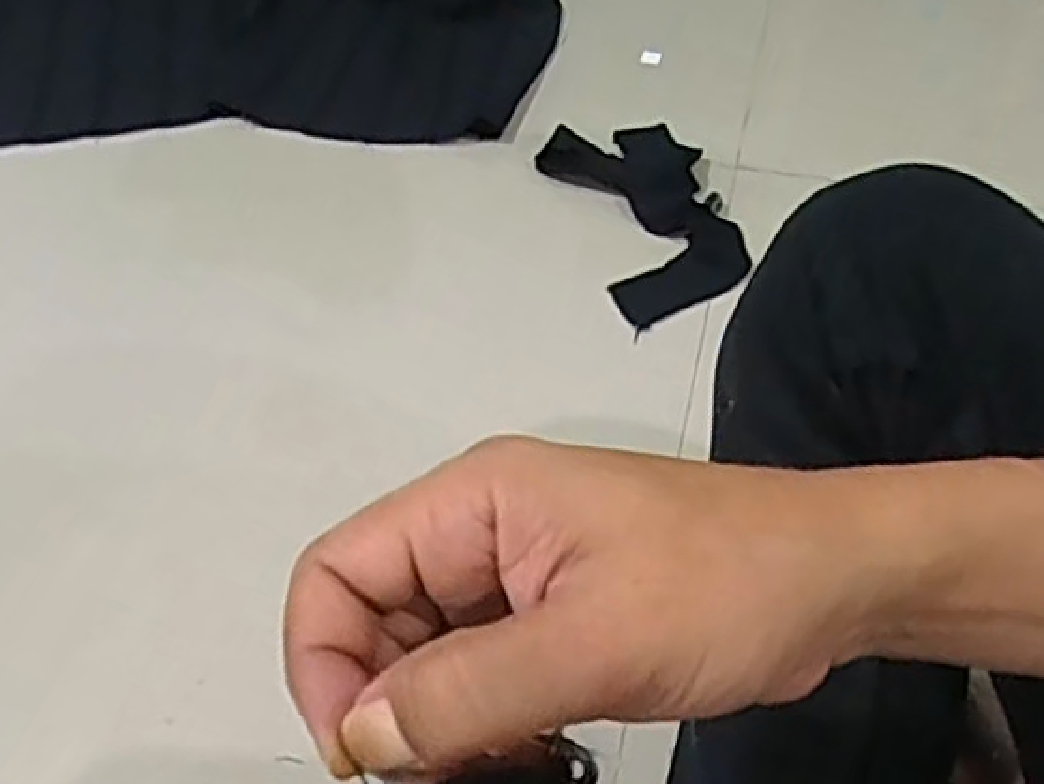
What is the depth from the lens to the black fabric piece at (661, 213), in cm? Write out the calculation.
Edge pixels: (558, 125), (668, 319)
Real size parallel to the image plane ≈ 17.3 cm
Size in pixels = √((668 − 558)² + (319 − 125)²) = 223 px
Focal length ≈ 1080 px
Depth = focal length × real size / size in pixels = 1080 × 17.3 / 223 = 83.8 cm
